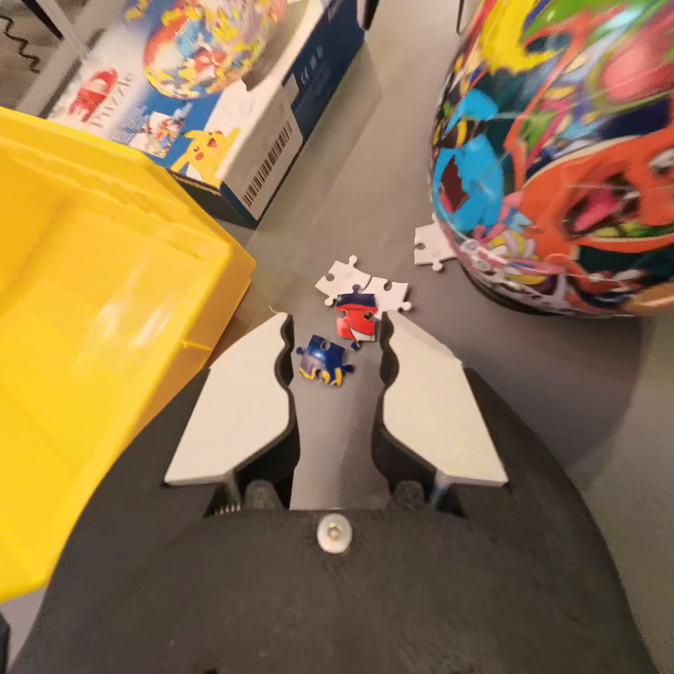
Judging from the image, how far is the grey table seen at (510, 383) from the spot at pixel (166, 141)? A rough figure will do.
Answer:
27 cm.
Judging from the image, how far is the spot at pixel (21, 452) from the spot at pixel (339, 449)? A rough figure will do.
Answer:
23 cm.
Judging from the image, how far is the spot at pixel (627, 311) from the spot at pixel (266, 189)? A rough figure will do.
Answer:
22 cm.
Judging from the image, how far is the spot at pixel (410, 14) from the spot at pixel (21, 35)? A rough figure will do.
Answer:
378 cm.
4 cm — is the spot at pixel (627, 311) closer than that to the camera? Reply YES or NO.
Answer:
NO.
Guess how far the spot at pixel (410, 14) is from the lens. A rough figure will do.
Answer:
23 cm.
